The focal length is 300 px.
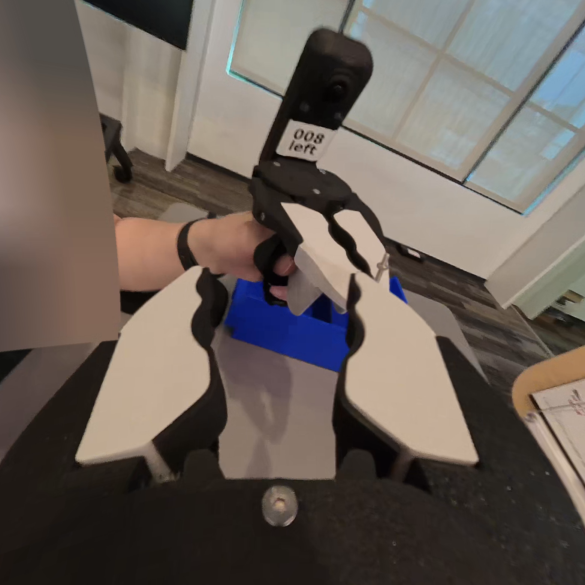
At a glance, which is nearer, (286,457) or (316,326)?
(286,457)

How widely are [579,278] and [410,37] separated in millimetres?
2551

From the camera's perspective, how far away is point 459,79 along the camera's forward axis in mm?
2397

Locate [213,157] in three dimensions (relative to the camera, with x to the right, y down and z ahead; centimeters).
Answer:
(-72.0, -122.1, 271.8)

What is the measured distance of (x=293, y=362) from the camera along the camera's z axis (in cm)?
47.8

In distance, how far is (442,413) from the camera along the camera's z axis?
69 millimetres

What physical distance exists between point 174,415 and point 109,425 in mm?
13

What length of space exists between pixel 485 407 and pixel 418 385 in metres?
0.01

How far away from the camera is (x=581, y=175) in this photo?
2.74 m

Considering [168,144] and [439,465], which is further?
[168,144]

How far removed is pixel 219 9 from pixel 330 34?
8.915 ft

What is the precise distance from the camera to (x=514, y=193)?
2.91 m

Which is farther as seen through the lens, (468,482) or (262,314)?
(262,314)

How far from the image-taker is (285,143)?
229 mm

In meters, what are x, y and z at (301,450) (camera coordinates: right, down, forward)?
(0.011, 0.198, 0.377)

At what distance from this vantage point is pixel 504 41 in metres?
2.25

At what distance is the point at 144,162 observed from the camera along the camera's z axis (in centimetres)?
235.0
